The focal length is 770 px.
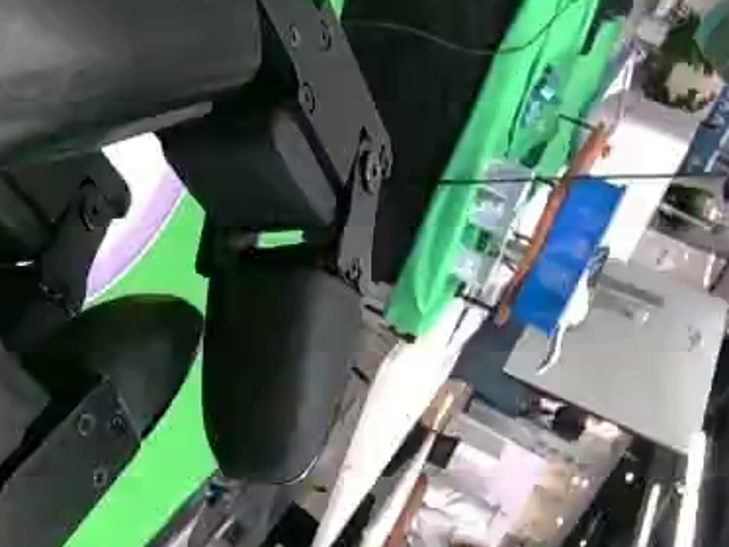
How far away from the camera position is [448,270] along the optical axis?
117.4 cm

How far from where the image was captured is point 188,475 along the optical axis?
755 mm

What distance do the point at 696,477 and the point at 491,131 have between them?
18.710 ft

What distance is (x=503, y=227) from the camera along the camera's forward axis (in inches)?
44.26

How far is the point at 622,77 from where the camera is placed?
1.833m

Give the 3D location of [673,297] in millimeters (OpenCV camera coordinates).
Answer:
(663, 54, 1747)

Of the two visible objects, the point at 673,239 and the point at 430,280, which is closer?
the point at 430,280

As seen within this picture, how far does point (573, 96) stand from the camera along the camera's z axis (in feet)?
4.442

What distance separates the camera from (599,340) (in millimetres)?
1580

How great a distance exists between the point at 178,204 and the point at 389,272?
73.8 centimetres

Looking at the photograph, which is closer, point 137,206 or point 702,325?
point 137,206

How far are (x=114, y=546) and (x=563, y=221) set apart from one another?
773 mm

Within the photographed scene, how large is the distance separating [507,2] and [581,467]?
5.862 metres

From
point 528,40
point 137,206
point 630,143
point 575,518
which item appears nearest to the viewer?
point 137,206

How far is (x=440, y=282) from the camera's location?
1.175 m

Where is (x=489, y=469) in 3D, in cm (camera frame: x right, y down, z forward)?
(94.5, 151.1, 599.9)

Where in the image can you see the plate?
(141,211)

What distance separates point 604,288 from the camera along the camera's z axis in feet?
5.601
